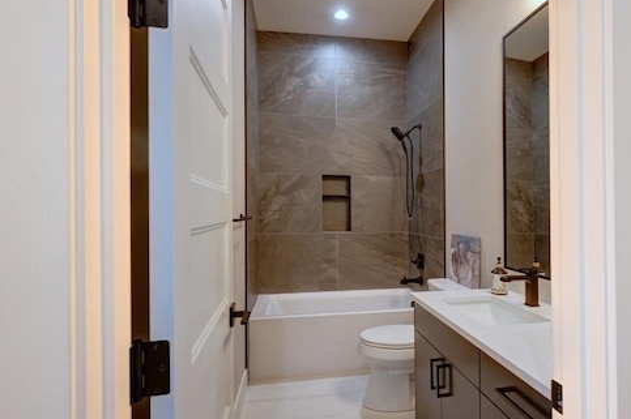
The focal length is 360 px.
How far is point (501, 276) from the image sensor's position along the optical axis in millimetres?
1748

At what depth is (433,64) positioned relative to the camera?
2827 mm

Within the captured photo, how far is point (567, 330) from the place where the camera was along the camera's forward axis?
2.01ft

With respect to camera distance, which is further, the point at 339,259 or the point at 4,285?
the point at 339,259

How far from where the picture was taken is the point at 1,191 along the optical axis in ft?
1.54

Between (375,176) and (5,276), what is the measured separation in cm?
320

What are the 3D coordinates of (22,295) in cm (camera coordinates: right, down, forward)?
(-34, 10, 48)

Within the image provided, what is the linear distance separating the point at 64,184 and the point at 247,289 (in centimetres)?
230

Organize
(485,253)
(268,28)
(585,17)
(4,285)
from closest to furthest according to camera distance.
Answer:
(4,285) < (585,17) < (485,253) < (268,28)

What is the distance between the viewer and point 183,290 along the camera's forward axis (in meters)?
0.71

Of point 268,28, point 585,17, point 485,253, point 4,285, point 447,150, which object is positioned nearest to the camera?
point 4,285

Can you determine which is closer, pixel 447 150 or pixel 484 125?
pixel 484 125

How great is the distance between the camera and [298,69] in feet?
11.2

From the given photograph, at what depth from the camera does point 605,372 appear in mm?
540

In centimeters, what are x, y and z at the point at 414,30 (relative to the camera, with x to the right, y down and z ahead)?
(93, -166, 327)

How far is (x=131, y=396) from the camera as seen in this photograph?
2.01 feet

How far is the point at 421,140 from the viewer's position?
3126mm

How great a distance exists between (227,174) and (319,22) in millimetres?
2527

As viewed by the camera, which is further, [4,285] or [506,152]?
[506,152]

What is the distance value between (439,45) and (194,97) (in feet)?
8.12

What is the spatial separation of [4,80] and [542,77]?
1.86 meters

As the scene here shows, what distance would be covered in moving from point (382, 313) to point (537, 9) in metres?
2.21

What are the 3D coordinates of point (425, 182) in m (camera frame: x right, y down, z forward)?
(0.96, -0.24, 3.03)
